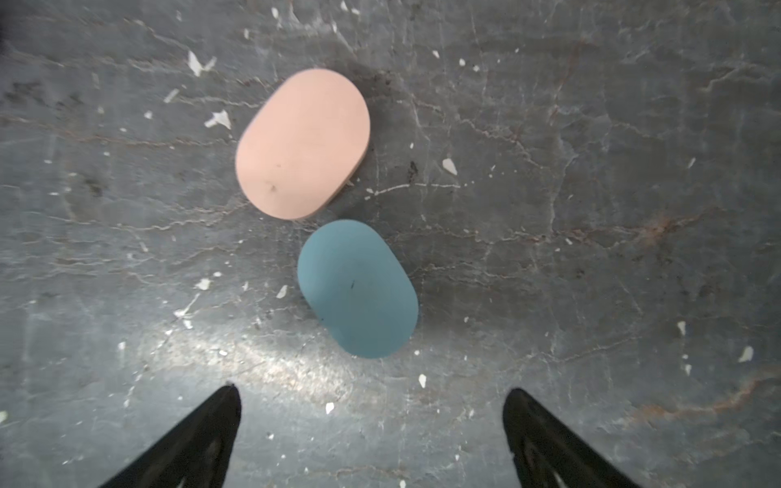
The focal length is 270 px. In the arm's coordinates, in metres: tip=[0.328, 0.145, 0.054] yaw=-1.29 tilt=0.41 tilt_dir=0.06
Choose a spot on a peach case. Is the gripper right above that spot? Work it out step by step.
Peach case: pixel (302, 143)
Spot straight below the gripper: (369, 344)
Offset right in the image ≈ -0.028 m
Offset up in the image ≈ 0.086 m
Image right, in the arm's axes = (cos(yaw), sin(yaw)) = (cos(-1.29), sin(-1.29)) = (0.277, -0.961)
Image up, in the arm's axes = (-sin(yaw), cos(yaw)) = (0.961, 0.277)
Move = offset right × image right + offset up × image up = -0.028 × (0.277, -0.961) + 0.086 × (0.961, 0.277) = (0.075, 0.051) m
Target = tip + move = (0.328, 0.145) + (0.075, 0.051) = (0.403, 0.196) m
Length of the move = √(0.075² + 0.051²) = 0.091 m
Lined up (within 0.02 m)? 0.091 ≥ 0.02, so no
